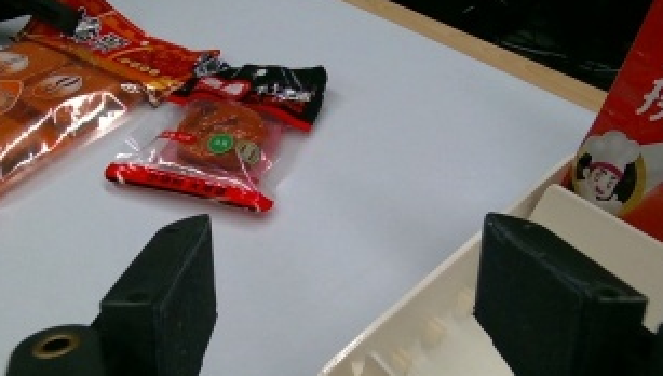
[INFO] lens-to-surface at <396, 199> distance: 30.6 cm
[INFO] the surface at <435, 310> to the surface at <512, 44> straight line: 188.0 cm
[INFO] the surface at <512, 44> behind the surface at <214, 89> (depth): 150.4 cm
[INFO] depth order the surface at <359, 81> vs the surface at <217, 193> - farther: the surface at <359, 81>
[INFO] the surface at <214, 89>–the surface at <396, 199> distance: 16.8 cm
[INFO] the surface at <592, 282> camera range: 7.4 cm
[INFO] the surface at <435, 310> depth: 21.3 cm
